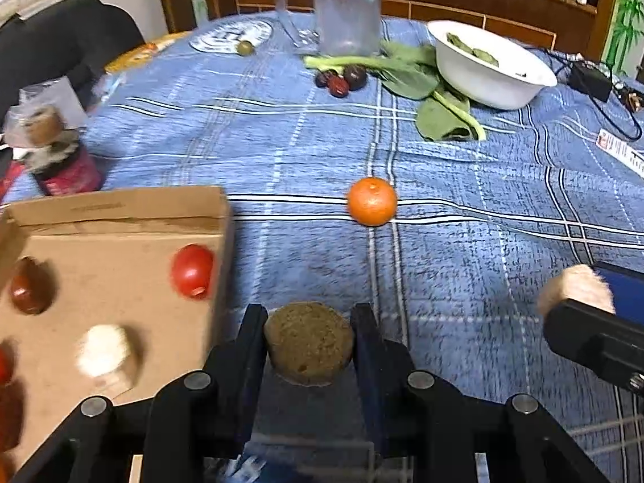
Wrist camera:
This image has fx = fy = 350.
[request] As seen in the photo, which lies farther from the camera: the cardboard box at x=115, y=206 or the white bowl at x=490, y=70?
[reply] the white bowl
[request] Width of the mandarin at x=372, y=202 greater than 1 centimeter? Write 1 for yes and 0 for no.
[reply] 1
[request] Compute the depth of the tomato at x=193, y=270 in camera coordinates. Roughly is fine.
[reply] about 18 centimeters
